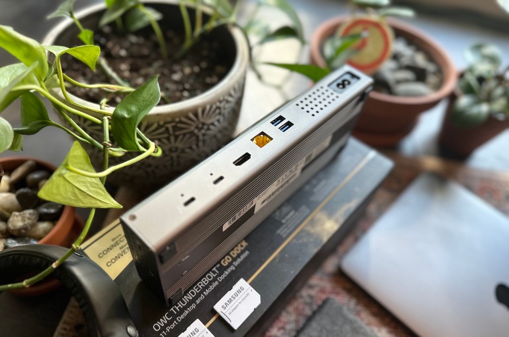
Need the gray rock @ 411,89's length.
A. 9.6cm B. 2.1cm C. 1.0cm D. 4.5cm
D
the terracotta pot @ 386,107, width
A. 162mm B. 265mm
A
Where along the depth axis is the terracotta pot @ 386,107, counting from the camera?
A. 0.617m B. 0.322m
A
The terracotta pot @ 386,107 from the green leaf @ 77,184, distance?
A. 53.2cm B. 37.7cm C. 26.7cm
B
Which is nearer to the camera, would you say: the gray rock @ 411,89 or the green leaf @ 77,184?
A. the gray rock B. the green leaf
B
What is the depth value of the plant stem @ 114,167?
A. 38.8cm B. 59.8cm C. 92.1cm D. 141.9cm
A
